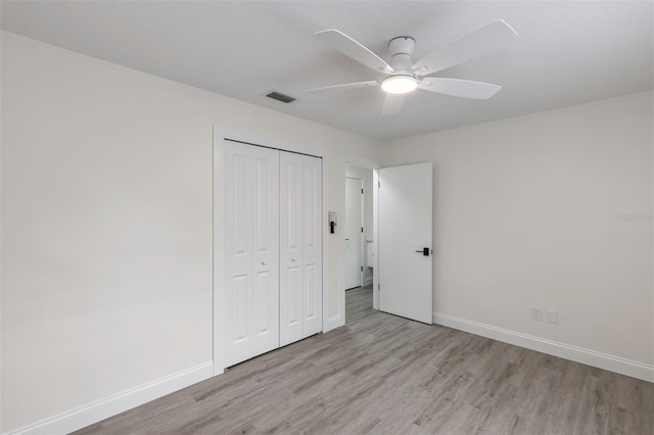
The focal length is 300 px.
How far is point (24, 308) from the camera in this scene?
6.10ft

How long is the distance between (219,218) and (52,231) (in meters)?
1.12

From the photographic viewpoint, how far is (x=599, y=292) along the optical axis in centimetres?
288

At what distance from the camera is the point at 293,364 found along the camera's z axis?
293 cm

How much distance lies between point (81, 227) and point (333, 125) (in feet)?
8.70

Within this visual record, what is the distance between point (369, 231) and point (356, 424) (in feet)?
13.7

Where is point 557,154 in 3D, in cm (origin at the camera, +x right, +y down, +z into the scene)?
(235, -64, 309)

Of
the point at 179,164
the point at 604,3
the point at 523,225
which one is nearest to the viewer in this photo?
the point at 604,3

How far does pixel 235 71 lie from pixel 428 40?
1398mm

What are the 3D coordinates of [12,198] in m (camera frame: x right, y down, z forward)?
(-1.90, -0.11, 1.83)

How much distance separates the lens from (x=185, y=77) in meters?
2.40

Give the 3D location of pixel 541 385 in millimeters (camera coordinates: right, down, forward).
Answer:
(1813, 1423, 2564)

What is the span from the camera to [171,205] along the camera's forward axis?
2.46 meters

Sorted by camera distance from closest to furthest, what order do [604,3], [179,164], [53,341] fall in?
[604,3] → [53,341] → [179,164]

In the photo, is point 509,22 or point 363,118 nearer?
point 509,22

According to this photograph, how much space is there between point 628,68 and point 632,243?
150 centimetres

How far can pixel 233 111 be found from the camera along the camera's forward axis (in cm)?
285

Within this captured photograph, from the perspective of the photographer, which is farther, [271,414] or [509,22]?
[271,414]

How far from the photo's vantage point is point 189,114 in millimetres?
2570

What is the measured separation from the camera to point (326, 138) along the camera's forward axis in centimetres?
369

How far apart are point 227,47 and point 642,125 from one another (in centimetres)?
350

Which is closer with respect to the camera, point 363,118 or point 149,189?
point 149,189

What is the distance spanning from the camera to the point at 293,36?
1826 millimetres
